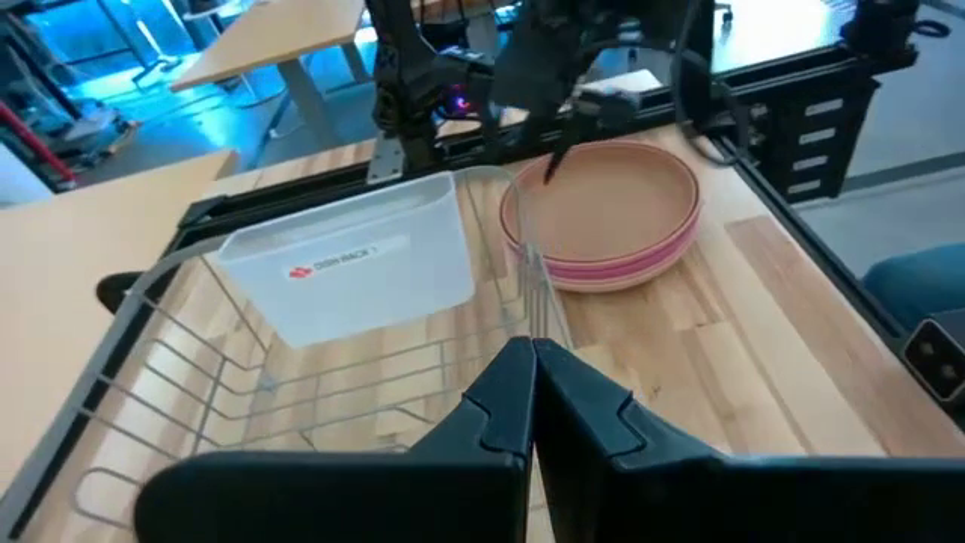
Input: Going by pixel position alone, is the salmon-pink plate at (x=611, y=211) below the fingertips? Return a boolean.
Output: False.
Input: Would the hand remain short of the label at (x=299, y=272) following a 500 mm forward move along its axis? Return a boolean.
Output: False
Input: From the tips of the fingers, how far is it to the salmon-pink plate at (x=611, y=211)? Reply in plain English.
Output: The salmon-pink plate at (x=611, y=211) is 419 mm away.
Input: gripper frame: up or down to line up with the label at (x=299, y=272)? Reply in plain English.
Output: In the tool frame, the vertical direction toward the label at (x=299, y=272) is down.
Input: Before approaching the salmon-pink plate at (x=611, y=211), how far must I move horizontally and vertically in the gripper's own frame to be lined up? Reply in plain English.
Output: Shift 116 mm to the right and 54 mm down.
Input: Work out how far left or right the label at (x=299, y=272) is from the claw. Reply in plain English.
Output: Maybe 162 mm to the left.
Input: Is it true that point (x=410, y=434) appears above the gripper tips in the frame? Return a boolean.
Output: False.
